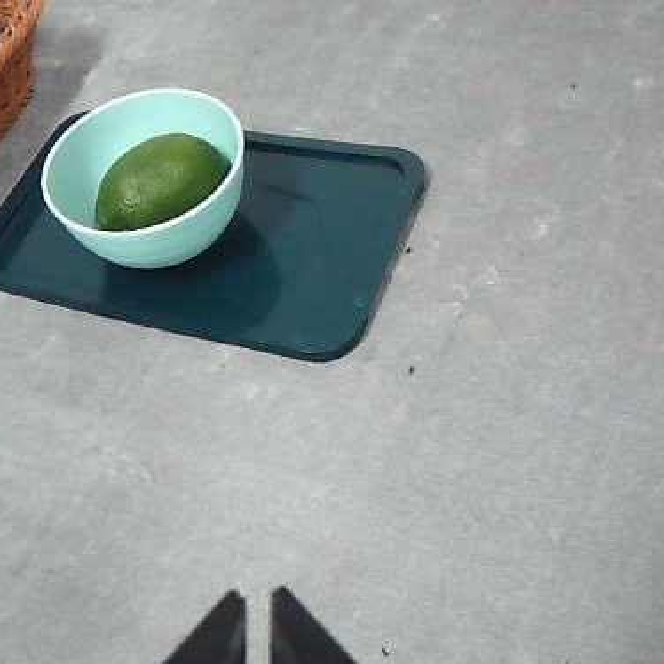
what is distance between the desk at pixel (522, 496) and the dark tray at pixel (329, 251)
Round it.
19cm
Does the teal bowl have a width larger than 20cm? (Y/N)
N
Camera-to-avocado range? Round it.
46cm
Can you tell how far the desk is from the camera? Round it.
38cm
